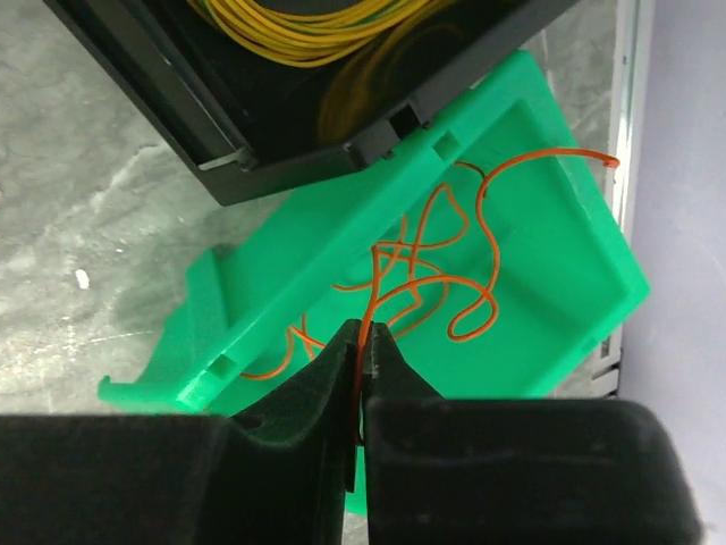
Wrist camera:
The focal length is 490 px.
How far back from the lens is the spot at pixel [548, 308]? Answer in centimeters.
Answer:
In camera coordinates, the spot at pixel [548, 308] has a depth of 21.3 centimetres.
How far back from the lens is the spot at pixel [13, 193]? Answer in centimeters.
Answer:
In camera coordinates, the spot at pixel [13, 193] has a depth of 17.4 centimetres.
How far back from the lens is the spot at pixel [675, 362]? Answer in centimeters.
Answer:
In camera coordinates, the spot at pixel [675, 362] has a depth of 34.9 centimetres.
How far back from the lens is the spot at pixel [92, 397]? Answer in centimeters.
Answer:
In camera coordinates, the spot at pixel [92, 397] has a depth of 21.6 centimetres.
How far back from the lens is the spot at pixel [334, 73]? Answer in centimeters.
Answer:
In camera coordinates, the spot at pixel [334, 73] has a depth of 17.8 centimetres.
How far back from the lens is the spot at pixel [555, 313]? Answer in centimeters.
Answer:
In camera coordinates, the spot at pixel [555, 313] has a depth of 20.9 centimetres.
